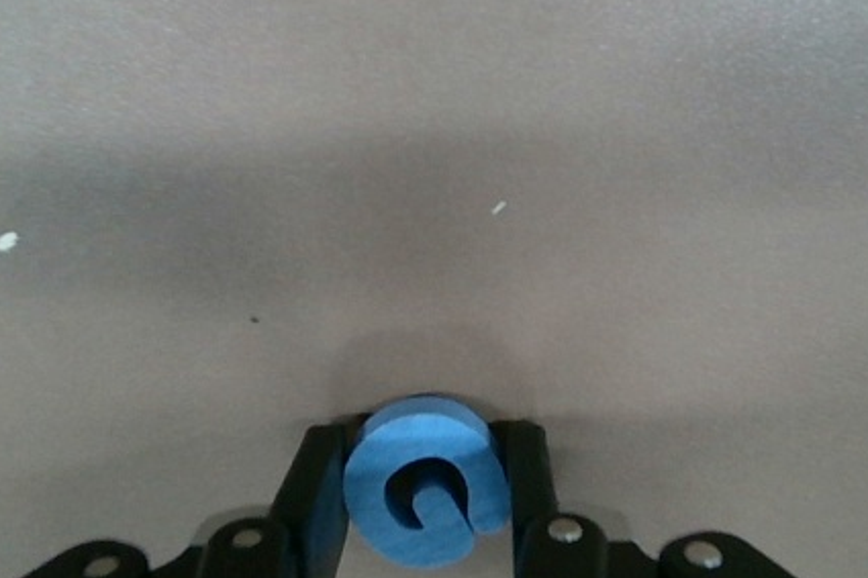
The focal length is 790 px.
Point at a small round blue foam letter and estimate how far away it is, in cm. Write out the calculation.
Location: (415, 480)
Edge pixels: (396, 401), (449, 562)
Size in the image = sqrt((449 - 396)^2 + (562 - 401)^2) = 169 px
True size: about 3.2 cm
Depth = focal length * true size / size in the image = 790 * 3.2 / 169 = 15.0 cm
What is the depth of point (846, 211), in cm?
14.9
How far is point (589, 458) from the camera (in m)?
0.159
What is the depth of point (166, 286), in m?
0.160
